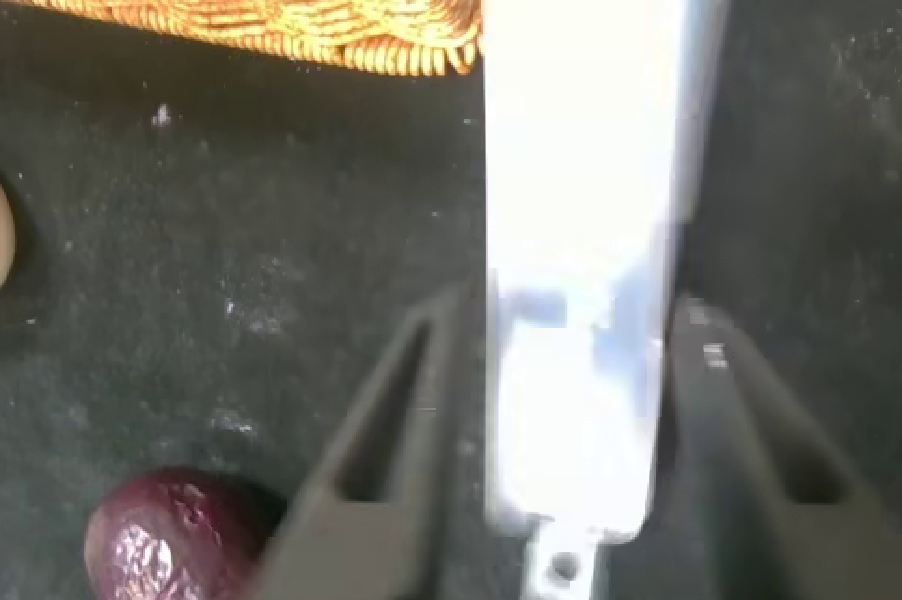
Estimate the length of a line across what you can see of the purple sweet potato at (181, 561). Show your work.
Physical span ≈ 4.5 cm
Edge pixels: (84, 561), (254, 561)
Span in pixels = 254 − 84 = 170 px
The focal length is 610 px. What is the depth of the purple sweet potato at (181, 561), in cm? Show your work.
Depth = focal length × physical span ÷ span in pixels = 610 × 4.5 ÷ 170 = 16.1 cm
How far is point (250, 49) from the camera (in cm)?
15.6
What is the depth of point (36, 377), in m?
0.187
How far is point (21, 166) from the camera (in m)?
0.178
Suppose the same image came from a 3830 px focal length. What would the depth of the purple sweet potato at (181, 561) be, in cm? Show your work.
Depth = focal length × physical span ÷ span in pixels = 3830 × 4.5 ÷ 170 = 101.4 cm
